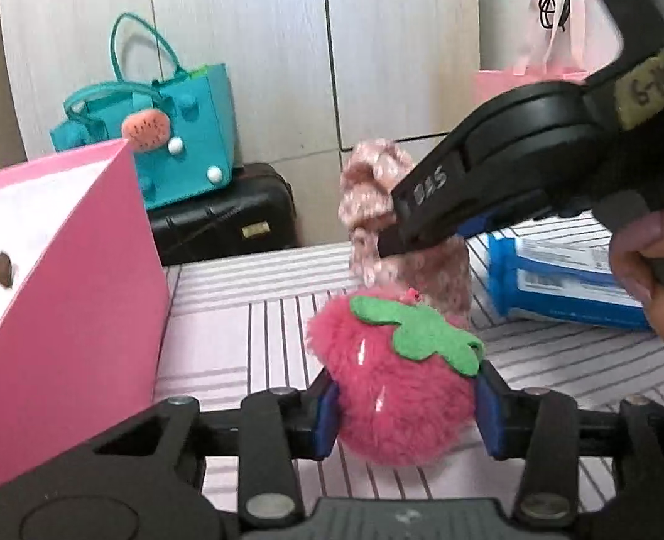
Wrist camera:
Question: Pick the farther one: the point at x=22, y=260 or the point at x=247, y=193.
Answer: It's the point at x=247, y=193.

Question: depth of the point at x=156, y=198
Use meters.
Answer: I'd estimate 0.786 metres.

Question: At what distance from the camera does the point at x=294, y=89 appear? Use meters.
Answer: Its depth is about 0.926 metres.

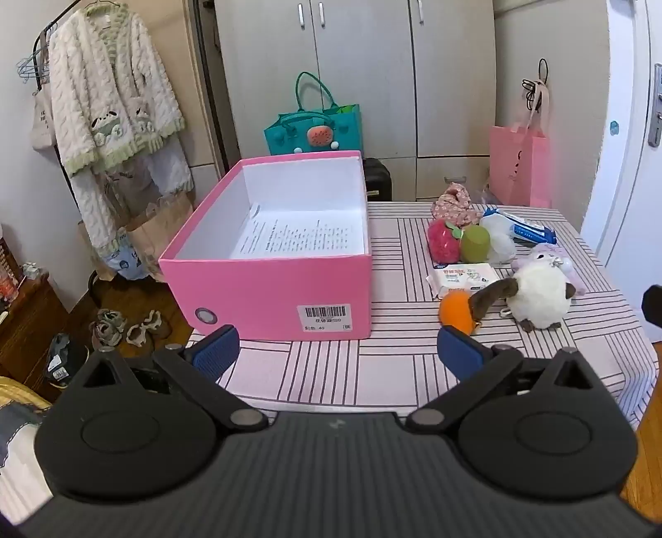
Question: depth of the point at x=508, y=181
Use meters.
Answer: I'd estimate 0.894 metres.

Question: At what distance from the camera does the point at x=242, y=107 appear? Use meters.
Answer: Its depth is about 1.046 metres.

